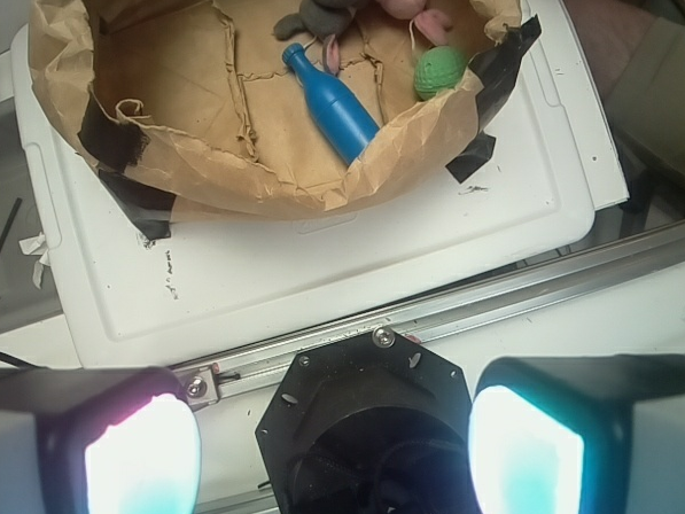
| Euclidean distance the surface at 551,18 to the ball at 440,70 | 0.15 m |
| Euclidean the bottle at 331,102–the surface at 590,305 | 0.25 m |
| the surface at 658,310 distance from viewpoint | 0.30 m |
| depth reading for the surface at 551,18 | 0.32 m |
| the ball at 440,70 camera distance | 0.26 m |
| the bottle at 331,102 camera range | 0.27 m |
